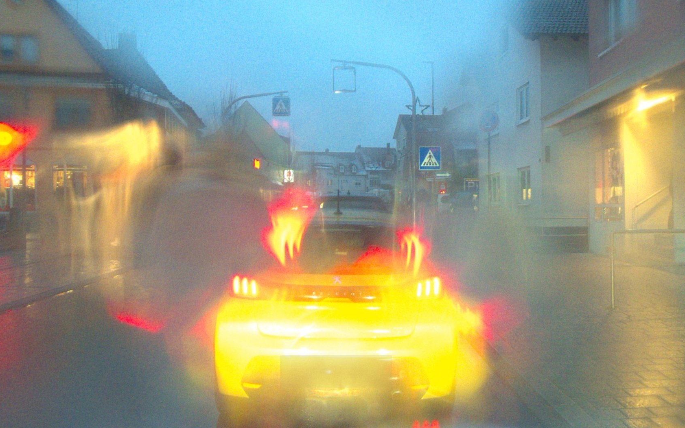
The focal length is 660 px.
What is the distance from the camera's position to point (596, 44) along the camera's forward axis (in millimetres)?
16559

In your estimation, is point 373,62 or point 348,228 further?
point 373,62

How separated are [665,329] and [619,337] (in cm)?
70

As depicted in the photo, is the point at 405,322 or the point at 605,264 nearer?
the point at 405,322

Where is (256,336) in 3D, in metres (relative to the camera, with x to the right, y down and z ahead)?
(-0.56, 0.76, 4.30)

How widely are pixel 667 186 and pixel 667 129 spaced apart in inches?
46.3

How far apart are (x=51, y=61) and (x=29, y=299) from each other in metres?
26.5

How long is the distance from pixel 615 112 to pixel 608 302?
5.63 m

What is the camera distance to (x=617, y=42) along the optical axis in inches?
614

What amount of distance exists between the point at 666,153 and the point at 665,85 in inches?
134

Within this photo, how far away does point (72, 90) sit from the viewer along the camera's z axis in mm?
34030

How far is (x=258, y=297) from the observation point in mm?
4371

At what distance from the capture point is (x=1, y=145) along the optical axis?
33.5 metres

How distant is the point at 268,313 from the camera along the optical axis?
169 inches

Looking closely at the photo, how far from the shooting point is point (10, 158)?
111 feet

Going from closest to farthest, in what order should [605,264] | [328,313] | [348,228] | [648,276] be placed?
[328,313] → [348,228] → [648,276] → [605,264]

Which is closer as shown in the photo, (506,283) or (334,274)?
(334,274)

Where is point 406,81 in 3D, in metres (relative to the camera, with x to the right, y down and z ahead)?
(2.17, -4.27, 22.02)

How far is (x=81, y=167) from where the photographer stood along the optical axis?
112 feet

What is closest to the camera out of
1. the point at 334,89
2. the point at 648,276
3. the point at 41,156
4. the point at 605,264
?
the point at 648,276

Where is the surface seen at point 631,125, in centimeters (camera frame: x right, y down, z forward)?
(617, -181, 1385)

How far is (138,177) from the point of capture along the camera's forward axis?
1426 inches

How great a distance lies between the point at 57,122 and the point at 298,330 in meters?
37.6
